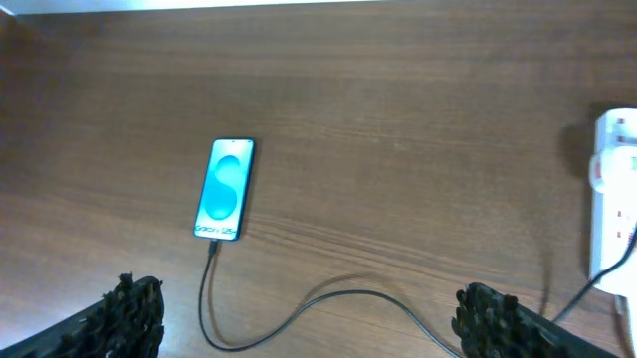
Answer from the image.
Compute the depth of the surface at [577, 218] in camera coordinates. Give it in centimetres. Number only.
37.3
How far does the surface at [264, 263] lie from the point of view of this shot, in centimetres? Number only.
45.2
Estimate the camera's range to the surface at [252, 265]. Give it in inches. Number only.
17.9
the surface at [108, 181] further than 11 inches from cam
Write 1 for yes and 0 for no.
1
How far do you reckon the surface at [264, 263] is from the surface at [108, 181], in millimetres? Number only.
336
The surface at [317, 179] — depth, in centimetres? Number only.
46.9
